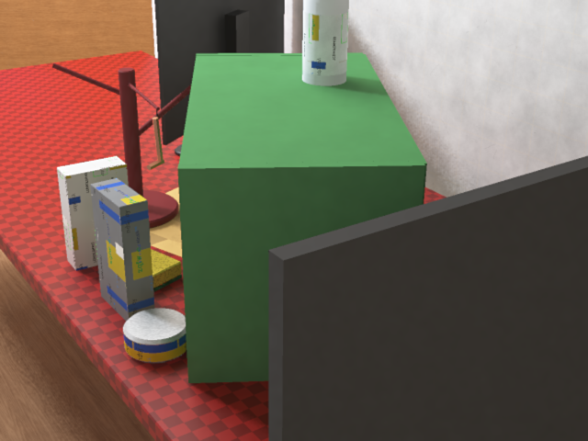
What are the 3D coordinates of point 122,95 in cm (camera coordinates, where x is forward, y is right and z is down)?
(139.0, -27.9, -20.4)

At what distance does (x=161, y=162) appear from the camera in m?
1.28

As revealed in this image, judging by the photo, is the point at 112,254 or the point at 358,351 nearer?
the point at 358,351

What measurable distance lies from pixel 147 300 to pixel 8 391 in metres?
1.04

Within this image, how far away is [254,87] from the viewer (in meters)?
1.21

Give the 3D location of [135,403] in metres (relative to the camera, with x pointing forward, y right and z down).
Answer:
(1.018, -0.189, 0.219)

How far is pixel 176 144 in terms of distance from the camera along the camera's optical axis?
1.81 m

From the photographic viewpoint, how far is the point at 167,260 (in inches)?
50.11

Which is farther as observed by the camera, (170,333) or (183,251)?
(170,333)

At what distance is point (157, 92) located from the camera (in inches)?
84.91

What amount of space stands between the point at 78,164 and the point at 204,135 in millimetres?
329

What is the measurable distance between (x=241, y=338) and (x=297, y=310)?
38.3cm

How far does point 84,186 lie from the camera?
125.5 centimetres

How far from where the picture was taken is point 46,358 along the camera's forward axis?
216.3cm

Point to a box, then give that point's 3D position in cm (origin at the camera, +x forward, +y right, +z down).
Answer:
[123, 247], at (111.3, -22.2, 3.5)

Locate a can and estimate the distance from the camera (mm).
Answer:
[155,335], 1074 mm

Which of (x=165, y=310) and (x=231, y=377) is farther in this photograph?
(x=165, y=310)

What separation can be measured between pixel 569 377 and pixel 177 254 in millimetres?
655

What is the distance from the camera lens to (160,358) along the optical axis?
1.07 meters
